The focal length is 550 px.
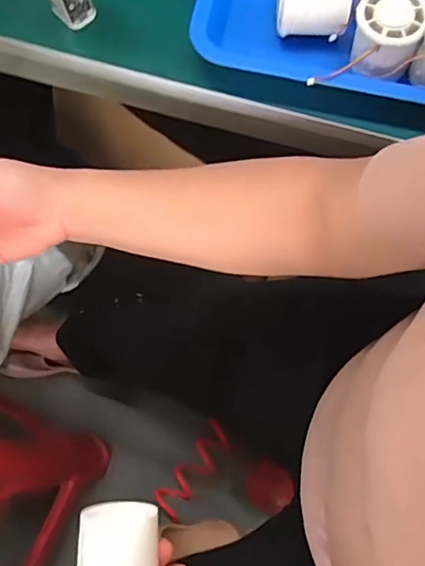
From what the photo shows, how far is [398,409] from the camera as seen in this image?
31.9 cm

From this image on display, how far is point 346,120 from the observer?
469 millimetres

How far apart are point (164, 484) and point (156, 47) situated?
31.60 inches

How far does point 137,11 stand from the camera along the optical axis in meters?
0.525

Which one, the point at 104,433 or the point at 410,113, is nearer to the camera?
the point at 410,113

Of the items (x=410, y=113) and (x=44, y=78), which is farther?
(x=44, y=78)

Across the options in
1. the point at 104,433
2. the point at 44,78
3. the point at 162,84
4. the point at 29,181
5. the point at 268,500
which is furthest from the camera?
the point at 104,433

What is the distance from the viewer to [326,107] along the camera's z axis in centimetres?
46.6

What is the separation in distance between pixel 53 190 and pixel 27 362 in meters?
0.755

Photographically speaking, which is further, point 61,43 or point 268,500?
point 268,500

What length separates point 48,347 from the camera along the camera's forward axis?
3.501ft

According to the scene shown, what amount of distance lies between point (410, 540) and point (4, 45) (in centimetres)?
52.6

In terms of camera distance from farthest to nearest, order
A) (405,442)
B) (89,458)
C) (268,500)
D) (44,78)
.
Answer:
(89,458), (268,500), (44,78), (405,442)

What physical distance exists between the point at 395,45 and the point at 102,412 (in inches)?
37.88

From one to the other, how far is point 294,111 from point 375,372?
0.241m

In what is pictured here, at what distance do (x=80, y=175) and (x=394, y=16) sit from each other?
0.280 m

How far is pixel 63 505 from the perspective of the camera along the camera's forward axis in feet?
3.268

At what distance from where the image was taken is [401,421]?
31.4 centimetres

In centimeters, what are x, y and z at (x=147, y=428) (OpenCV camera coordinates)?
(-12.9, 29.7, 110.6)

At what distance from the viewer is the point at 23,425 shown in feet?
3.186

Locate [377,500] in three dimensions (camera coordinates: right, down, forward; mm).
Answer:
(101, 132, 322)

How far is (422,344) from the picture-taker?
0.306 metres

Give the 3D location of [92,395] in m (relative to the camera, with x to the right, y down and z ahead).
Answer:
(-0.255, 0.245, 1.191)
